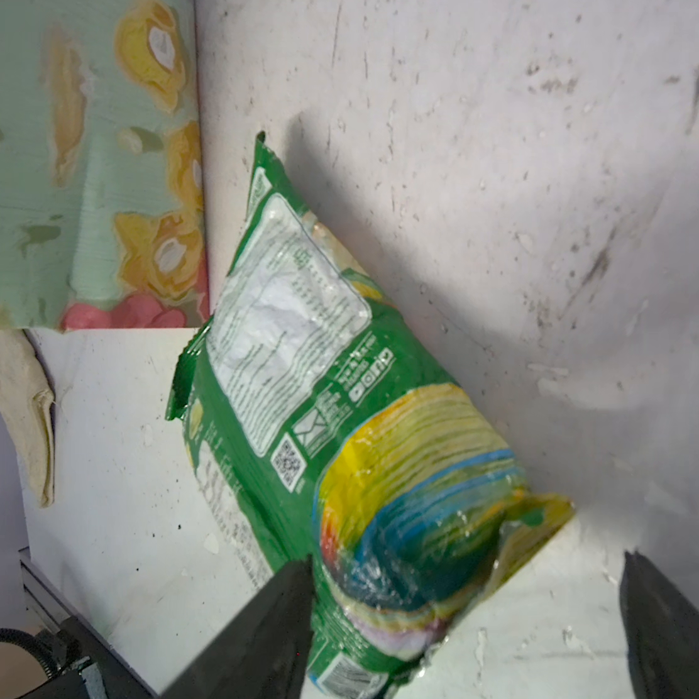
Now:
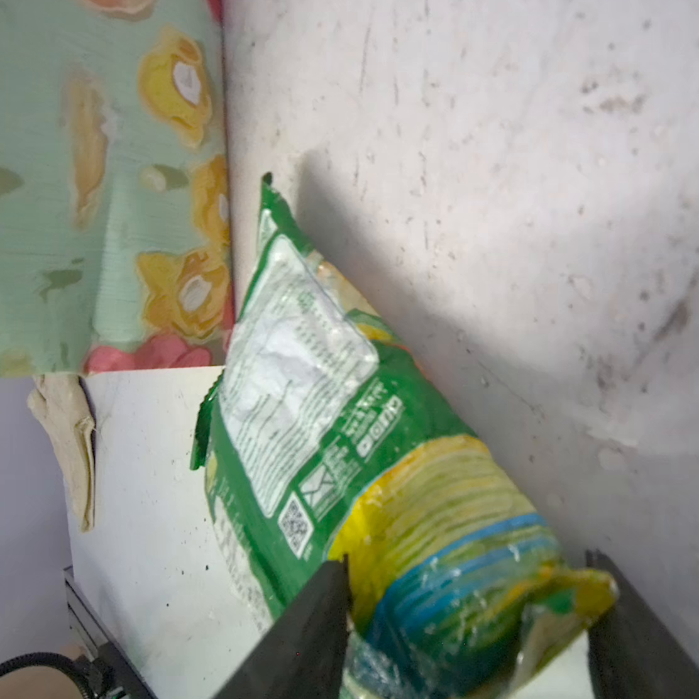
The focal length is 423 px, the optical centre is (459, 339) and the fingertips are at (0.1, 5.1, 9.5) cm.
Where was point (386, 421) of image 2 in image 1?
[377, 370]
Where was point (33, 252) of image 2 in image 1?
[13, 206]
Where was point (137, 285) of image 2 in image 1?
[114, 245]
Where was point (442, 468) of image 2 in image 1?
[430, 411]
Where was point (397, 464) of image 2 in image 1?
[387, 408]
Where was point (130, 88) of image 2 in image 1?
[107, 50]
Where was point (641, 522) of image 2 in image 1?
[570, 437]
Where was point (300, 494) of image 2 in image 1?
[293, 435]
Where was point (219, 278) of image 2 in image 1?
[193, 241]
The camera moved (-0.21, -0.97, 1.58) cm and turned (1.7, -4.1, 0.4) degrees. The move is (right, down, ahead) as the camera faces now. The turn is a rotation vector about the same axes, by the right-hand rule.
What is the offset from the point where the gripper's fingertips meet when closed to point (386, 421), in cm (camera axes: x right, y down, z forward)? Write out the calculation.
In image 1: (377, 370)
Lens distortion: small, but non-square pixels can throw off triangulation
Depth by eye: about 9.5 cm
Right of the camera = (x - centre x) * depth / focal length = (386 - 459) * 9.5 / 423 = -1.6 cm
Down from the camera = (y - centre y) * depth / focal length = (421 - 339) * 9.5 / 423 = 1.8 cm
From the fingertips = (right, down, depth) - fingertips = (-1.6, 1.8, 9.5) - (0.1, 5.1, 9.5) = (-1.7, -3.3, 0.0) cm
Would the fingertips close on that exact spot? no
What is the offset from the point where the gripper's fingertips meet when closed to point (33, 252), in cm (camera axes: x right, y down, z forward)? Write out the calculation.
In image 1: (13, 206)
Lens distortion: small
With the camera's turn undone = (13, 206) rotated by (-1.7, 4.1, -0.4) degrees = (75, 231)
Shift in x = 75 - 33 = 42 px
Pixels from centre = 75 - 459 = -384 px
Depth = (focal length * move right - pixels from centre * move ahead) / shift = (423 * (-0.21) - (-384) * 1.58) / 42 = (-88.83 - (-606.72)) / 42 = 517.89 / 42 = 12.3 cm
Right of the camera = (x - centre x) * depth / focal length = (33 - 459) * 12.3 / 423 = -12.4 cm
Down from the camera = (y - centre y) * depth / focal length = (252 - 339) * 12.3 / 423 = -2.5 cm
From the fingertips = (right, down, depth) - fingertips = (-12.4, -2.5, 12.3) - (0.1, 5.1, 9.5) = (-12.5, -7.6, 2.8) cm
Would the fingertips close on that exact spot? no
